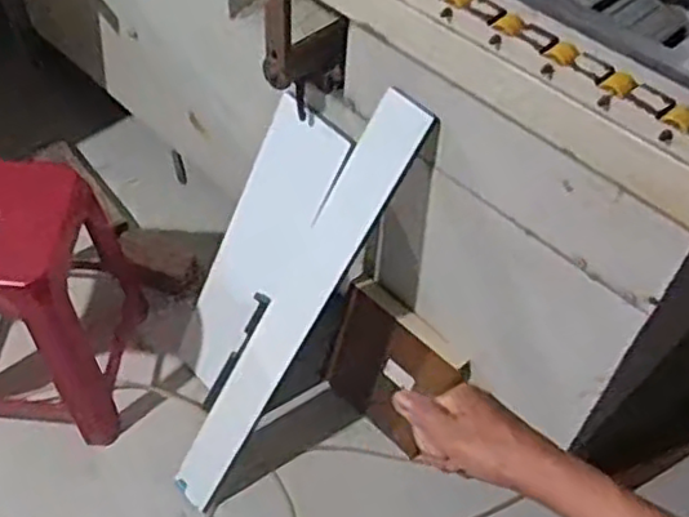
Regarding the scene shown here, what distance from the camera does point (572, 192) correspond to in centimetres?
95.8

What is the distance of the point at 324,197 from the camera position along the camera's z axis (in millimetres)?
1254

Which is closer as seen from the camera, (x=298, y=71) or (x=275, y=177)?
(x=298, y=71)

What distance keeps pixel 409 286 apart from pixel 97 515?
2.176 ft

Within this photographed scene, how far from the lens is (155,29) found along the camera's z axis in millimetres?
1461

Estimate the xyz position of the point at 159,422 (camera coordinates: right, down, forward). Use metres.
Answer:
(-0.333, 0.295, 1.417)

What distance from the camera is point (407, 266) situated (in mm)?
1271

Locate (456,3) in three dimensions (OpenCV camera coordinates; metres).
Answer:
(0.110, -0.254, 0.800)

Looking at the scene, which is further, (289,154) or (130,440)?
(130,440)

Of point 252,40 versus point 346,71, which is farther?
point 252,40

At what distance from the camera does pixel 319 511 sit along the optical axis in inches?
53.52

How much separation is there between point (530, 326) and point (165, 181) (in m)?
0.983

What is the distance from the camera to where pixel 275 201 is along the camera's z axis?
52.20 inches

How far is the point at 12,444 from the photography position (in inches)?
54.82

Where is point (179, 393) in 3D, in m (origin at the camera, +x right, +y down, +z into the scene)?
(-0.312, 0.257, 1.496)

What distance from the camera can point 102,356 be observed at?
4.740ft

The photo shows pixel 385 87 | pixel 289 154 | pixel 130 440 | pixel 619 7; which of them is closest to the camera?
pixel 619 7

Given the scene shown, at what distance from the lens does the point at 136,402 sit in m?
1.460

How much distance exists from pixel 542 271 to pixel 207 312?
66.1 centimetres

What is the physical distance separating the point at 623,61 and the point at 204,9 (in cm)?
78.5

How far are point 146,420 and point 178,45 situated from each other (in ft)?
2.241

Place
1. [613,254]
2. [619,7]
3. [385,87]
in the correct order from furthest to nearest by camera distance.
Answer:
[385,87]
[613,254]
[619,7]

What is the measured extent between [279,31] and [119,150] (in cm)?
82.8
